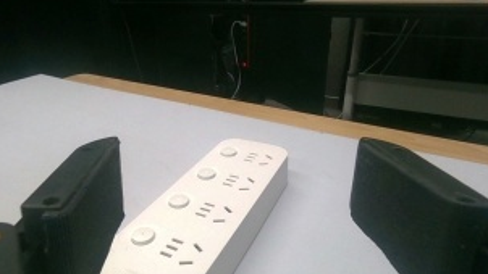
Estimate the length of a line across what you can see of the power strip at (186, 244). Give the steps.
True size ≈ 7.7 cm
Endpoints: (139, 215), (234, 273)
Size in the image = √((234 - 139)² + (273 - 215)²) = 111 px
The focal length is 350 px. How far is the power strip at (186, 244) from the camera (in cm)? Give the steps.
Depth = focal length × true size / size in the image = 350 × 7.7 / 111 = 24.3 cm
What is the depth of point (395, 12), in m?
1.01
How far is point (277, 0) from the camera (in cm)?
206.2
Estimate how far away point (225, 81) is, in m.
2.09
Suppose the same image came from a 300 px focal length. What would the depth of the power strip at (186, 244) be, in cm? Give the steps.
Depth = focal length × true size / size in the image = 300 × 7.7 / 111 = 20.8 cm
